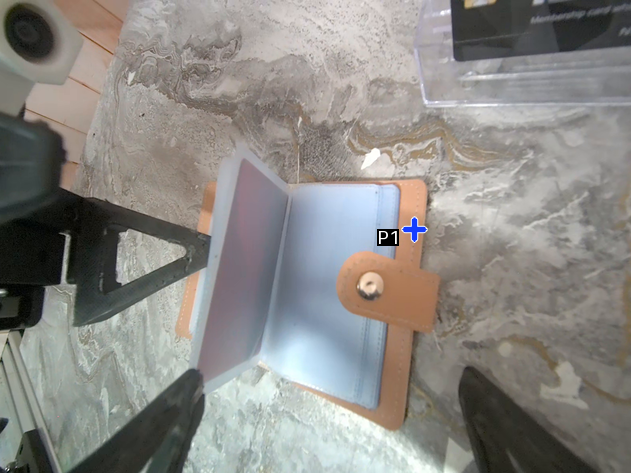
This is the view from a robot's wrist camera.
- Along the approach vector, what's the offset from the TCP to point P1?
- approximately 47 mm
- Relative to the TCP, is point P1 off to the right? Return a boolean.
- true
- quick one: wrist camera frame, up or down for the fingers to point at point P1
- up
